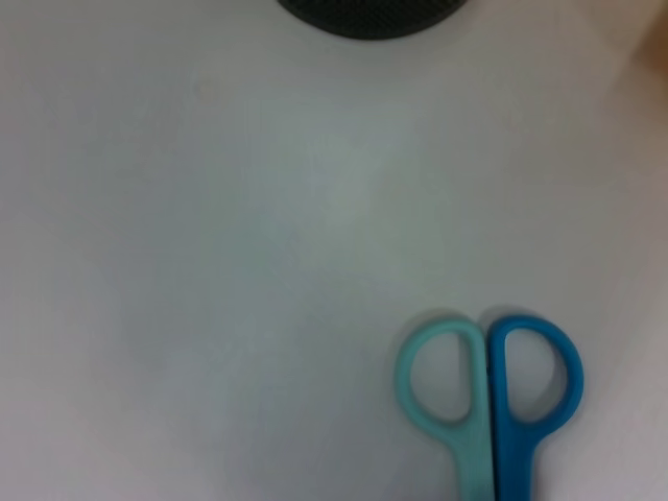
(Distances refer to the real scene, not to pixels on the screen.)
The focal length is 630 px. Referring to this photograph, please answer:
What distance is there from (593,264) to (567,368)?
31 millimetres

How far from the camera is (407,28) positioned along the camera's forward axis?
18.6cm

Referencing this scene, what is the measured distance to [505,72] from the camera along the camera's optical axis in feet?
0.62

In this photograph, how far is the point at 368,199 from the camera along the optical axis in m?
0.19

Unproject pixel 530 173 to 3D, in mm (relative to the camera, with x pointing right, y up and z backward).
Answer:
(56, 23, -187)

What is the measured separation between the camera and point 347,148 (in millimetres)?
188

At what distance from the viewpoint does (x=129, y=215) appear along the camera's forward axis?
0.19m

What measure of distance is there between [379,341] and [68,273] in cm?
9.2

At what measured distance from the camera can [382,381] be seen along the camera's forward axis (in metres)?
0.18

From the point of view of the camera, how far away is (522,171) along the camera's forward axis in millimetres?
187

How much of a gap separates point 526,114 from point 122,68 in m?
0.12

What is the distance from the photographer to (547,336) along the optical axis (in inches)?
7.13

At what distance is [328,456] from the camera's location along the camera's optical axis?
180 mm

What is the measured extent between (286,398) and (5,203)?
0.10 meters

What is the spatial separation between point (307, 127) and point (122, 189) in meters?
0.06

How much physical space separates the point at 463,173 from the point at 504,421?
72mm

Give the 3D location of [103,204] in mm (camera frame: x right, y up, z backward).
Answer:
(-69, 14, -186)

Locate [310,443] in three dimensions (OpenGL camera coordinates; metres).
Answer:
(-0.009, -0.054, -0.180)
